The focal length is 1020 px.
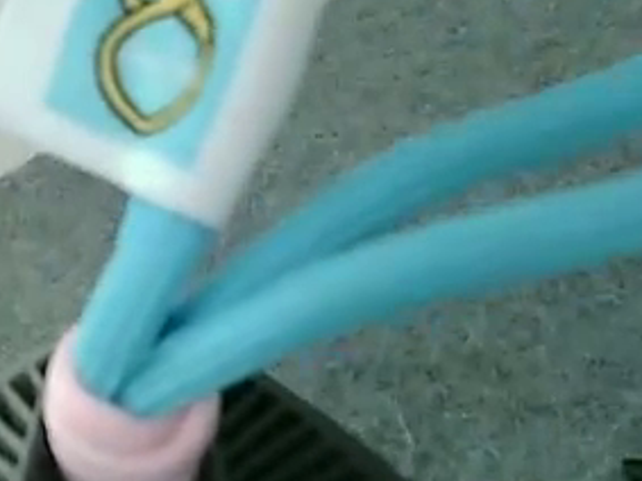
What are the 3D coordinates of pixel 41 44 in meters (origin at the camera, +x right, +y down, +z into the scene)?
(-0.024, -0.017, 0.085)

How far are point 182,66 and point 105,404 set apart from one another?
0.114ft

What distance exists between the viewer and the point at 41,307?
45.5 centimetres

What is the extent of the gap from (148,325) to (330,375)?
1.024ft

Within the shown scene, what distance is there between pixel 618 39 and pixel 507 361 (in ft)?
0.503

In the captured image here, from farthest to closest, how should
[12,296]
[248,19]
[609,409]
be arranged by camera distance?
[12,296] → [609,409] → [248,19]

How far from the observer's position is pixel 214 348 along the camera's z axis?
0.094 metres

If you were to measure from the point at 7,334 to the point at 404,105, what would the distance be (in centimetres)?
20.5

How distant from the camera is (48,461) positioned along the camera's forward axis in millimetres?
103

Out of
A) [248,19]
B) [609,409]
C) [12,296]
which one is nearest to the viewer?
[248,19]

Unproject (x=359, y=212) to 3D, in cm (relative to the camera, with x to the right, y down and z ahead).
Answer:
(0.4, -0.3, 9.8)

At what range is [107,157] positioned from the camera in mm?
86

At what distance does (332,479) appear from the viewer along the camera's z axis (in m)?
0.099

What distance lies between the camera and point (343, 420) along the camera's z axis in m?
0.393

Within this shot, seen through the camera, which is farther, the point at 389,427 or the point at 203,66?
the point at 389,427

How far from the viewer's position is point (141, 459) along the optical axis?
102 millimetres

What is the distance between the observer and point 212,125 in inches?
3.32

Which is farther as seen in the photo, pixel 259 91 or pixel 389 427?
pixel 389 427

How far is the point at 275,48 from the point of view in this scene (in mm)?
84

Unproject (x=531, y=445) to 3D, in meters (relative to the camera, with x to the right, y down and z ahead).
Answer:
(0.073, 0.071, 0.375)

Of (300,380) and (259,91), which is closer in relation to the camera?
(259,91)

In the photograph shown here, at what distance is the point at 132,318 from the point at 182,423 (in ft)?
0.045

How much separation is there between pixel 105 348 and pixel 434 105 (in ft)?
1.212
